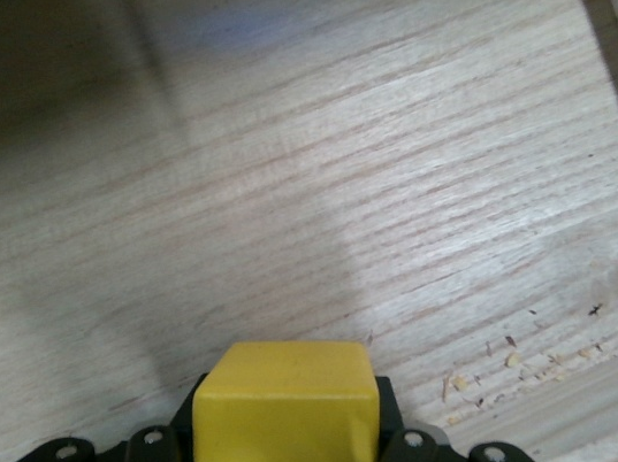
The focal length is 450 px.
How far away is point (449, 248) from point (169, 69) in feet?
0.402

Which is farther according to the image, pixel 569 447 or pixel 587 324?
pixel 587 324

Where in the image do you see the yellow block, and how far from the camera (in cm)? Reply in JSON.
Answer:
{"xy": [287, 421], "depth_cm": 11.4}

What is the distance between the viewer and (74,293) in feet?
0.555

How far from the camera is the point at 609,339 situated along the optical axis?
0.541 feet

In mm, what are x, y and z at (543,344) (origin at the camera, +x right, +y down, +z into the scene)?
(90, 43, 166)

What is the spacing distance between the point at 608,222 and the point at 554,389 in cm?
6.7

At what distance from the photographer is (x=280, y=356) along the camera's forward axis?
146mm

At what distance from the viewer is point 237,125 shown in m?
0.165

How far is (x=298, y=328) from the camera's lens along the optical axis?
167mm

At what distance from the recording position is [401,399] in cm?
16.7

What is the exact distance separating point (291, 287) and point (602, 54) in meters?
0.145

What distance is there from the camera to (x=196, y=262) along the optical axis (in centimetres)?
16.7

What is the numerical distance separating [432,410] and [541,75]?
13.3 centimetres

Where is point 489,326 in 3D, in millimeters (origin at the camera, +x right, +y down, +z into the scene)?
(69, 37, 166)

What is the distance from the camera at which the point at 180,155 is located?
6.53 inches

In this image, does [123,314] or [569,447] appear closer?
[569,447]
